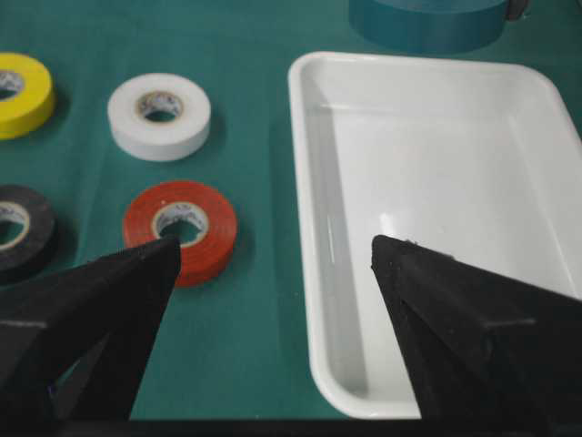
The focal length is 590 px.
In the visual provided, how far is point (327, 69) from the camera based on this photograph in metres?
0.463

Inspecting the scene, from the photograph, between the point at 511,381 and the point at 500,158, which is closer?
the point at 511,381

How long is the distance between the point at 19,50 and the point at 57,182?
0.482ft

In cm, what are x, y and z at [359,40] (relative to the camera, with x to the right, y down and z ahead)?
(6.6, -17.3, 54.7)

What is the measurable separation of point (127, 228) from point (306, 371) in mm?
143

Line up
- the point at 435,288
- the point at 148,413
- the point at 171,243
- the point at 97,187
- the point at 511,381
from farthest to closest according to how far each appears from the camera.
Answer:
the point at 97,187 → the point at 148,413 → the point at 171,243 → the point at 435,288 → the point at 511,381

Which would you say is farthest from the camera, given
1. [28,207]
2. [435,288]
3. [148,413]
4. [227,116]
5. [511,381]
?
[227,116]

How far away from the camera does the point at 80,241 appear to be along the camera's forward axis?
0.386 metres

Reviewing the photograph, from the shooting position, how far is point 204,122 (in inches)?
17.15

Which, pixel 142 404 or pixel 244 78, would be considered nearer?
pixel 142 404

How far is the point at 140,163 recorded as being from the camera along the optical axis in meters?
0.430

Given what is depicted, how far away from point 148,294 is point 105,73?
39.3 cm

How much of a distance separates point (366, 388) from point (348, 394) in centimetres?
5.0

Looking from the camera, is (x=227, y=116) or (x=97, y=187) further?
(x=227, y=116)

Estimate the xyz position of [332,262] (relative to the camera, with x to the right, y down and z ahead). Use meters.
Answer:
(0.030, 0.024, 0.399)

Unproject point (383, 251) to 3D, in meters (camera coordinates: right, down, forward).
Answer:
(0.024, 0.006, 0.146)

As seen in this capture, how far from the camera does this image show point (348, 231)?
1.364ft

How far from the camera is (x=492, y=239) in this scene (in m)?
0.429

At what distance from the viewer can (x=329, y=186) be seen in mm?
439

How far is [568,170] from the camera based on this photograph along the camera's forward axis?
43.9cm

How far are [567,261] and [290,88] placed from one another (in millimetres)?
237

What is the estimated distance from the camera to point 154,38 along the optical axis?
0.512 meters

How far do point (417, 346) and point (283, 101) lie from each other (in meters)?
0.385
